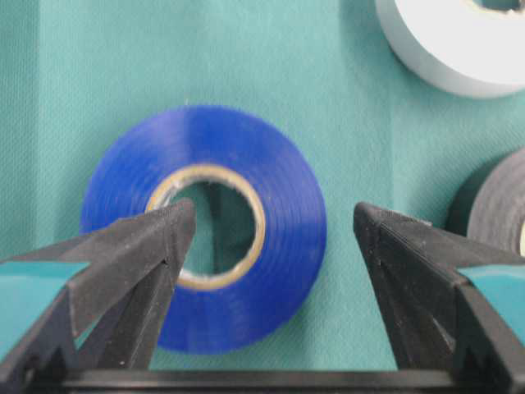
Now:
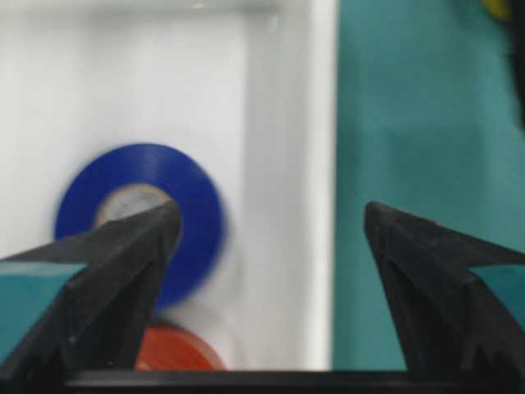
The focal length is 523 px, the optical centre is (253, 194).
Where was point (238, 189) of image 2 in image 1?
out of view
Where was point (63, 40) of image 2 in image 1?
out of view
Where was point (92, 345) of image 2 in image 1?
on the gripper
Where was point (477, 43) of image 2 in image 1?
out of view
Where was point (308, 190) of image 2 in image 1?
out of view
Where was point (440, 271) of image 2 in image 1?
on the gripper
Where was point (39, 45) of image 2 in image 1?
out of view
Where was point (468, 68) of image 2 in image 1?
out of view
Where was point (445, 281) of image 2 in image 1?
on the gripper
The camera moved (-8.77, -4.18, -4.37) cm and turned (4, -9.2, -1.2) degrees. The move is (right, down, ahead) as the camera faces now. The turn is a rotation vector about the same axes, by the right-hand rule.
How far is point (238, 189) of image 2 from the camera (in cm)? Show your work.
Match in image 1: out of view, so can't triangulate
Depth by eye ≈ 23.5 cm
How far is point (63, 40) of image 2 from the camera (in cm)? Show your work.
Match in image 1: out of view, so can't triangulate
Depth by eye ≈ 25.7 cm
